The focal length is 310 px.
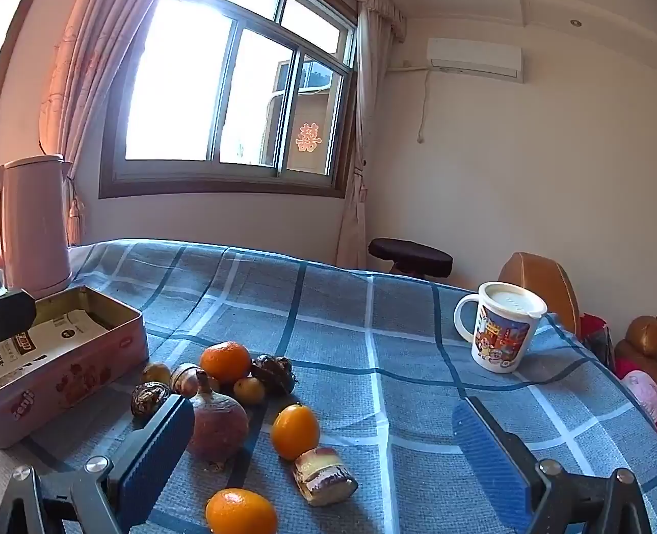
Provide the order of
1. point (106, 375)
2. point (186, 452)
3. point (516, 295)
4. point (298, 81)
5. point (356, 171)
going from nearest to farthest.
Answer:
point (186, 452) < point (106, 375) < point (516, 295) < point (298, 81) < point (356, 171)

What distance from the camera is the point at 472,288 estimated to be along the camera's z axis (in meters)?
2.29

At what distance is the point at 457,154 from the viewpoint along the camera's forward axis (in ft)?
7.27

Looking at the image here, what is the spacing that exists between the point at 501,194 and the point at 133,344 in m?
2.44

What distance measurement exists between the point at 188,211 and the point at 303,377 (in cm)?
131.0

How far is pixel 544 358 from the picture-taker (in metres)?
0.34

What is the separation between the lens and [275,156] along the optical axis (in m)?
1.89

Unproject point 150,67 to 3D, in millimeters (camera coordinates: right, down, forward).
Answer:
(-775, -932, 1022)

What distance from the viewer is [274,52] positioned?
159.8cm

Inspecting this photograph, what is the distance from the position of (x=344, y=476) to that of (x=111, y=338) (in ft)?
0.75

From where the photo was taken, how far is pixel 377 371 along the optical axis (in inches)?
12.51

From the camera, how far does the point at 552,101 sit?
1.69m

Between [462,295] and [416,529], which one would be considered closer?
[416,529]

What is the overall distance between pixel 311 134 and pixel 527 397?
2233 millimetres

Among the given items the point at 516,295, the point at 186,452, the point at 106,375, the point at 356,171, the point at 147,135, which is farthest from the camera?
the point at 356,171

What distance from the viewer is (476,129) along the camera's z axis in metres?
2.10

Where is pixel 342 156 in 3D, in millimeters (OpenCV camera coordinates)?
(113, -876, 2358)

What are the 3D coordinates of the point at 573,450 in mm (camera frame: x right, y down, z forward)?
(246, 168, 196)

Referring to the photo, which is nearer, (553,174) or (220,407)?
(220,407)

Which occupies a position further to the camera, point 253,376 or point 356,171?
point 356,171

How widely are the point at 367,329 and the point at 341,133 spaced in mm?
2187

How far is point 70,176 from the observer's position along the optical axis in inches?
30.69

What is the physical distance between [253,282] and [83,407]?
0.30 metres
